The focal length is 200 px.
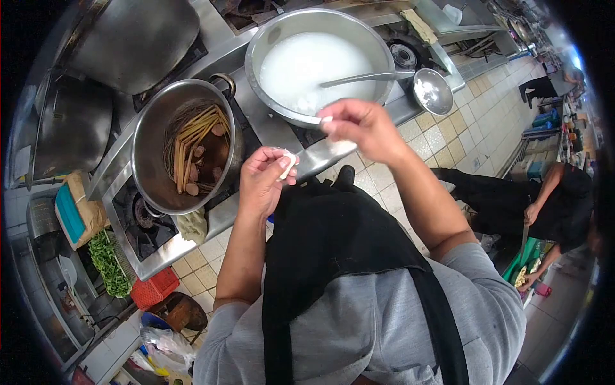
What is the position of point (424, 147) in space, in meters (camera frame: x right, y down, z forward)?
(0.941, -0.367, 1.352)

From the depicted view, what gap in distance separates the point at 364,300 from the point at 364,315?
0.019 m

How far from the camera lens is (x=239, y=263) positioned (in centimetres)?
33.6

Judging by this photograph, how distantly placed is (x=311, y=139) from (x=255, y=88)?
0.771 feet

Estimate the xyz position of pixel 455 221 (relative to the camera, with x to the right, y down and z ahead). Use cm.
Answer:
(25.4, 4.9, 26.6)

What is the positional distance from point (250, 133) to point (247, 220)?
32.0cm

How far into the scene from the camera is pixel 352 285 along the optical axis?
0.194 metres

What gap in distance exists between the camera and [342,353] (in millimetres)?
130

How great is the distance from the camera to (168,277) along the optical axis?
129.4cm

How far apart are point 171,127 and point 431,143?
1.682 metres

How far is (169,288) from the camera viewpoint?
125.1 centimetres

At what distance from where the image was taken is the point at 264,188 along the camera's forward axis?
0.999 ft

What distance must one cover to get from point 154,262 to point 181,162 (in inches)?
17.27

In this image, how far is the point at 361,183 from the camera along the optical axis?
1.370 metres

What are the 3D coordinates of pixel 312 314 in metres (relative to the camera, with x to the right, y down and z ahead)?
(0.005, 0.123, 0.175)

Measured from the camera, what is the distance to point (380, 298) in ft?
0.578

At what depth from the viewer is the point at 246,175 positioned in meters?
0.313
